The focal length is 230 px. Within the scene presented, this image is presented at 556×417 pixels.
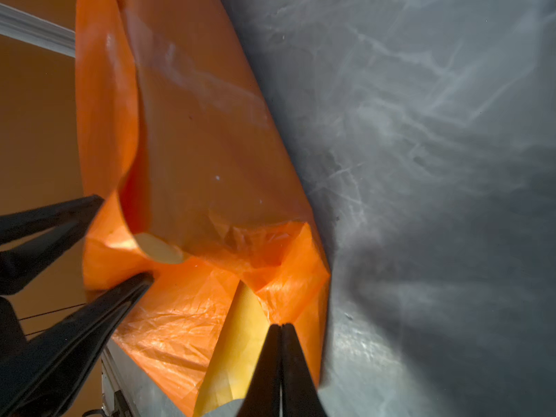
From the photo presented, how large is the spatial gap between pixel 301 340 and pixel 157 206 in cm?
9.5

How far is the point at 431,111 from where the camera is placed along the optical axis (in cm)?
8.1

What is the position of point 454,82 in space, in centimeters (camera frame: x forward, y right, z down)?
(7.6, 5.9, -3.9)

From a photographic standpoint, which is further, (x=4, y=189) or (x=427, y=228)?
(x=4, y=189)

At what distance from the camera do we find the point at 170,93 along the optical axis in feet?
0.278

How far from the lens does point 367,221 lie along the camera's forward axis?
0.099 meters

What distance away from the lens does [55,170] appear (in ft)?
1.834

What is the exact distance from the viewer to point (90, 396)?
0.616 meters

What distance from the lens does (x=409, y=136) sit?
8.6cm

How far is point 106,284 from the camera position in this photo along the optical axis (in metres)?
0.104

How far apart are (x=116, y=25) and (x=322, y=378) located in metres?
0.172

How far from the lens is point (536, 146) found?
0.209ft

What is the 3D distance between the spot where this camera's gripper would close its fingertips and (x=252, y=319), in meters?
0.063

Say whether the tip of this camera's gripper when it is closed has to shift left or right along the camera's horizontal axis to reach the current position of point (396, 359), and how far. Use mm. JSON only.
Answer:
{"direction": "right", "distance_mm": 47}

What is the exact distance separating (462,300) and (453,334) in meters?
0.012

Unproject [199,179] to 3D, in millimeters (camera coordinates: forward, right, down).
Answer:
(79, -26, -9)

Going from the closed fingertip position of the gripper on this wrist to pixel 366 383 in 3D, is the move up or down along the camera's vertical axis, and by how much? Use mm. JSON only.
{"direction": "down", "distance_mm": 23}

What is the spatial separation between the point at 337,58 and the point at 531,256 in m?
0.099

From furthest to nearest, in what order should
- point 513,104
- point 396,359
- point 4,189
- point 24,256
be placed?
point 4,189
point 24,256
point 396,359
point 513,104

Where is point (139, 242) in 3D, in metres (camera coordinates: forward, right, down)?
(0.061, -0.036, 0.008)

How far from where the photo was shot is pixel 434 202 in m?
0.082

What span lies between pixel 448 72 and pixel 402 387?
109 millimetres

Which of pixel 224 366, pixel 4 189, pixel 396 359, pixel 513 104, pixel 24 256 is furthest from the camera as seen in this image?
pixel 4 189

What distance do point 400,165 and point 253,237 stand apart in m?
0.062

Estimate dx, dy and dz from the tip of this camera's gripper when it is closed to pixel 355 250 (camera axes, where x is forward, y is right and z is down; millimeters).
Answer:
(8, 34, -30)

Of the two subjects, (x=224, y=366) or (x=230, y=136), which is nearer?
(x=230, y=136)

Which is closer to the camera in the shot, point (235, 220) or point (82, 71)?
point (235, 220)
